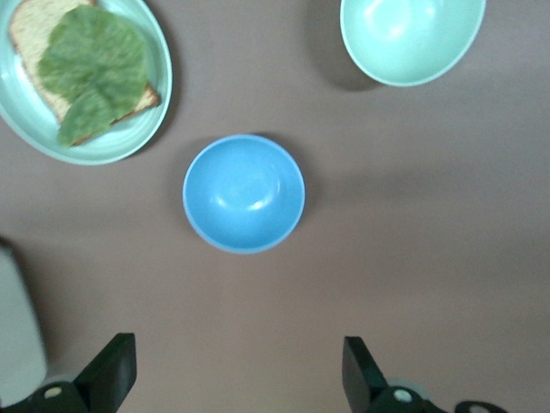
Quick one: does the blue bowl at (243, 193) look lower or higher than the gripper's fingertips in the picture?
higher
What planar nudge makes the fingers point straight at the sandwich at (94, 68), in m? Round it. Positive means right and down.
[-0.16, -0.20]
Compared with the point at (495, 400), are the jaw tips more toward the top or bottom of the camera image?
top
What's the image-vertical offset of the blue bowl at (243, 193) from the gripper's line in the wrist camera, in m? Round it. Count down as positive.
-0.07
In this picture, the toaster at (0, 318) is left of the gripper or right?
left
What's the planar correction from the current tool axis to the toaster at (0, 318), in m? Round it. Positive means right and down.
[-0.31, 0.08]
